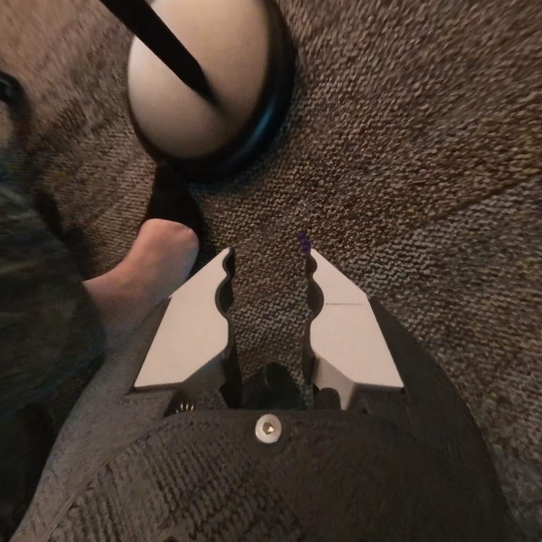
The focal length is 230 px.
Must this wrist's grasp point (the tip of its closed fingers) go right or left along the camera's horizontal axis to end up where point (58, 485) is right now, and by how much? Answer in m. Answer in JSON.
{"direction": "left", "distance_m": 0.042}

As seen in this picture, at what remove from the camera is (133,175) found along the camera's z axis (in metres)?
0.37

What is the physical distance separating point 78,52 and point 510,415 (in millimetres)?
782

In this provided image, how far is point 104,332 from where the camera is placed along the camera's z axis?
25.1 centimetres

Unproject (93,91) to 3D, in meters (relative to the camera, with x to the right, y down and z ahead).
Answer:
(-0.293, -0.296, 0.375)

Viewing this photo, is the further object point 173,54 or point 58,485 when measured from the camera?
point 173,54

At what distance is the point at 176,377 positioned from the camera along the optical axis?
6.5 cm

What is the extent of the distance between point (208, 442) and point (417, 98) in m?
0.33

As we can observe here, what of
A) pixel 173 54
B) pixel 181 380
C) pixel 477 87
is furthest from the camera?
pixel 173 54

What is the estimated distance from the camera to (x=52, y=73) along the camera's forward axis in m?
0.40

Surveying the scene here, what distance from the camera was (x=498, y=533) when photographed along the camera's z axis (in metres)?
0.04

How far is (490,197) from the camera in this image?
228 mm

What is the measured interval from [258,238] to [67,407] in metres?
0.45

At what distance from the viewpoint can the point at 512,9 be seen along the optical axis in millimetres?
208

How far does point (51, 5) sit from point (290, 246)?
577 millimetres

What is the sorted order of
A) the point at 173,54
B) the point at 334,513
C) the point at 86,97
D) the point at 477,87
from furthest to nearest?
the point at 86,97, the point at 173,54, the point at 477,87, the point at 334,513

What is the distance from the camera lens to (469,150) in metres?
0.23

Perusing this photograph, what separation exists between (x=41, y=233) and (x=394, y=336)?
295 mm

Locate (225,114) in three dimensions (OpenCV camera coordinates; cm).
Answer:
(-5.5, -19.1, 27.7)

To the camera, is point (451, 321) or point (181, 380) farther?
point (451, 321)

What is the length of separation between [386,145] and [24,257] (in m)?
0.37

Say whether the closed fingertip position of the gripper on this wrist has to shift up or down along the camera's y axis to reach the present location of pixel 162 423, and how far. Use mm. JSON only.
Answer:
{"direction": "down", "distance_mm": 48}

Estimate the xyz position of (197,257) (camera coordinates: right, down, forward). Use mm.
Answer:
(-112, -20, 347)

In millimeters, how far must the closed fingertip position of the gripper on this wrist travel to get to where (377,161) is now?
193

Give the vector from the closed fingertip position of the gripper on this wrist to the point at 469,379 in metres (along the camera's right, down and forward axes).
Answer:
(0.219, 0.133, 0.097)

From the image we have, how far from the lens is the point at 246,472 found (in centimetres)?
4.4
